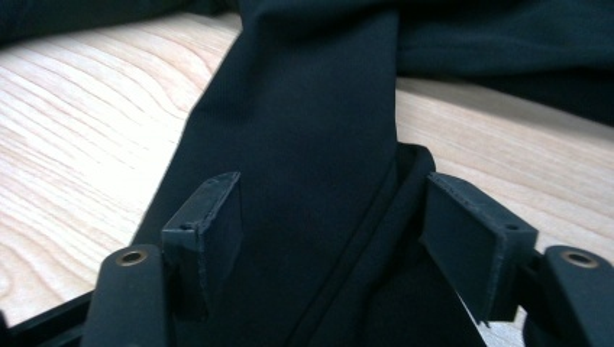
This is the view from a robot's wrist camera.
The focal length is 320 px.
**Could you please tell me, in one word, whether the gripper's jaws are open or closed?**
Open

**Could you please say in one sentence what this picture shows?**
A dark piece of fabric lies across a light wooden surface, with the dark jaws of a gripper on either side of part of it.

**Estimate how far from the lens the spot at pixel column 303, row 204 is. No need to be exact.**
108 mm.

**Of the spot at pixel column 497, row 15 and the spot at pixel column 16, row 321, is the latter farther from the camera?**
No

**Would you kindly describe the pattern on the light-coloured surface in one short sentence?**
It has a wavy wood-grain pattern.

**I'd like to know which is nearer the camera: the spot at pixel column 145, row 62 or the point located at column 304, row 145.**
The point located at column 304, row 145 is nearer.

